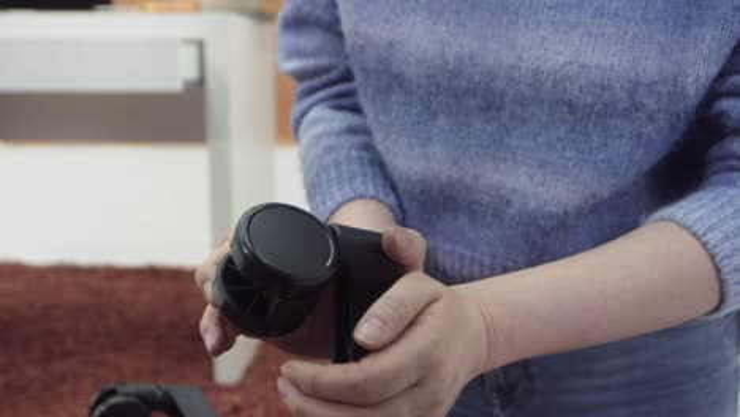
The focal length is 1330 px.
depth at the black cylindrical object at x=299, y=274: 77.6 cm.
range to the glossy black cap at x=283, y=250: 79.0 cm.
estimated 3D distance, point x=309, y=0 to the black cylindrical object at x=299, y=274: 48.2 cm.
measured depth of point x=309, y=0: 120.1 cm.
